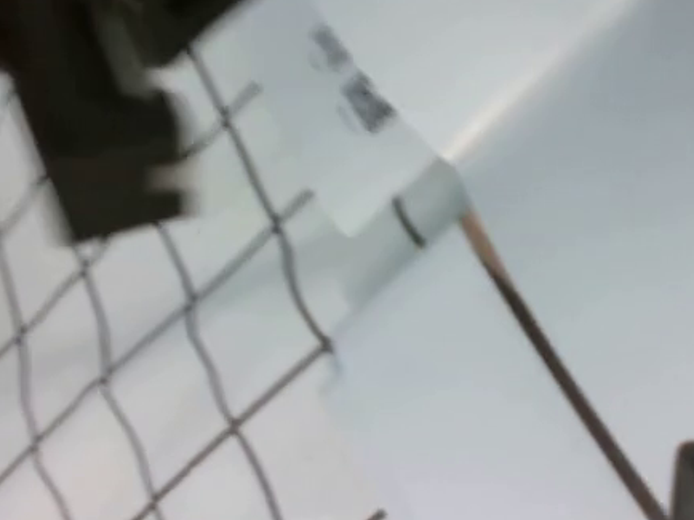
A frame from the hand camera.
* **nearer to lens (pixel (453, 423) / pixel (219, 312)):** pixel (453, 423)
* **pixel (314, 376) camera range:** 260 mm
* **less depth (pixel (632, 474) vs pixel (144, 496)):** pixel (632, 474)
* **closest between pixel (632, 442) and pixel (442, 276):** pixel (632, 442)
